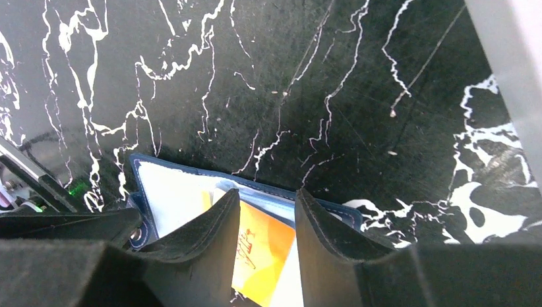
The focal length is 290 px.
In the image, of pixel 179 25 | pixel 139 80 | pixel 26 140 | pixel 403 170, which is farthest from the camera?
pixel 26 140

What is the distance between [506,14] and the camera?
3.43 inches

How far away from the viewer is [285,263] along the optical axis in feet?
0.578

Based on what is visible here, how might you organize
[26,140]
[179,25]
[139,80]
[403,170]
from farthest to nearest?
1. [26,140]
2. [139,80]
3. [179,25]
4. [403,170]

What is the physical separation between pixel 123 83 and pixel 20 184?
0.294 m

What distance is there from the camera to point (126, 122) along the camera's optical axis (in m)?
0.201

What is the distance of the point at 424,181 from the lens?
0.122m

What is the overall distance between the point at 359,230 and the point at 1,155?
428mm

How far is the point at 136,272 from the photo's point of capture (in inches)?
1.67

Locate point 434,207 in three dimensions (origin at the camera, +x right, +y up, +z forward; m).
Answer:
(0.072, -0.024, 0.124)

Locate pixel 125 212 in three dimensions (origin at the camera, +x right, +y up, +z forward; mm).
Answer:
(-102, -41, 198)

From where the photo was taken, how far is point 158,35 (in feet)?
0.502

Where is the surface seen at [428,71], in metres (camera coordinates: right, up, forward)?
(0.057, 0.030, 0.103)

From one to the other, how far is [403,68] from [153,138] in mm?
158

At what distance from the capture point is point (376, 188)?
0.134 metres

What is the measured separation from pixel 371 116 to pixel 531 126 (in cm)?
5.2

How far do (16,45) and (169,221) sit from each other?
0.604ft

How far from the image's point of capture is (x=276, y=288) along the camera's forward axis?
0.190 m

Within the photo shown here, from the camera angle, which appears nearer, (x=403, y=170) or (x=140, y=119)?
(x=403, y=170)

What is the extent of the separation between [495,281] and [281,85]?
0.114 meters

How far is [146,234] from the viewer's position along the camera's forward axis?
22.2cm

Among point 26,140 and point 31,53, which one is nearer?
point 31,53

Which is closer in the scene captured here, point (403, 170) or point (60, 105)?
point (403, 170)
